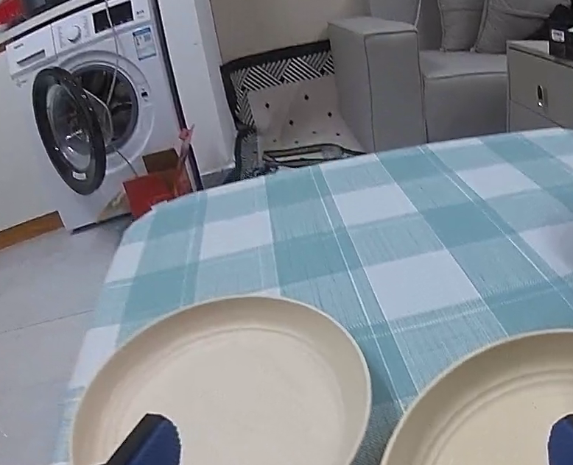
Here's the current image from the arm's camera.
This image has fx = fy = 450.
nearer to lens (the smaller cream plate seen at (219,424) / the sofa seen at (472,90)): the smaller cream plate
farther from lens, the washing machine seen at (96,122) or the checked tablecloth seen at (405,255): the washing machine
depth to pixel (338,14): 78 in
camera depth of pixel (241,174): 72 in
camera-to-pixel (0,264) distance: 69 in
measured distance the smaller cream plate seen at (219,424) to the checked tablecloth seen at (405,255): 9 in
